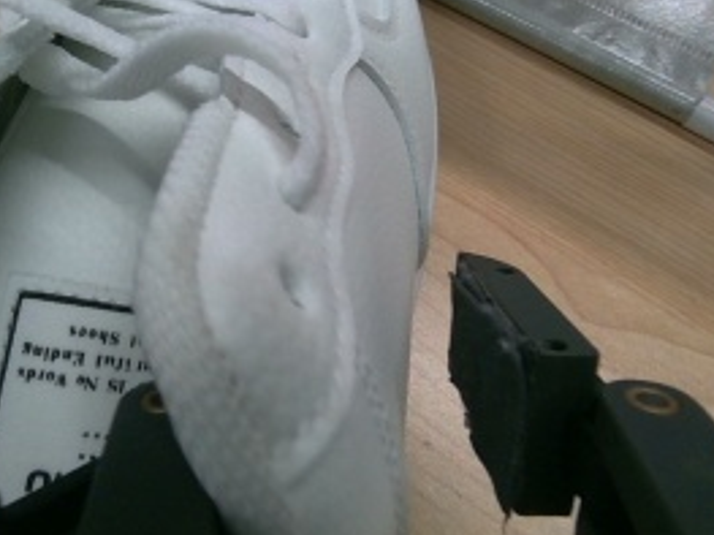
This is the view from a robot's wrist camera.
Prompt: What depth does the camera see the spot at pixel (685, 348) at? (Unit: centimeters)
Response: About 16.9 cm.

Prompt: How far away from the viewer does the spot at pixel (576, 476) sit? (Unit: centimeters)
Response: The spot at pixel (576, 476) sits about 7.6 cm away.

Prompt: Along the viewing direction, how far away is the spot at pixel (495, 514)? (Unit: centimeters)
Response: I'd estimate 14.8 cm.

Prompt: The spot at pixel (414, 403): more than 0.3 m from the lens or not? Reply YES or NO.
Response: NO

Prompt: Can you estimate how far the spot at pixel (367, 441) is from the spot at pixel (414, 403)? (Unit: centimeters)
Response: I'd say 9.2 cm.

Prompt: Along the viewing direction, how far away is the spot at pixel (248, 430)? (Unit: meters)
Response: The depth is 0.060 m.

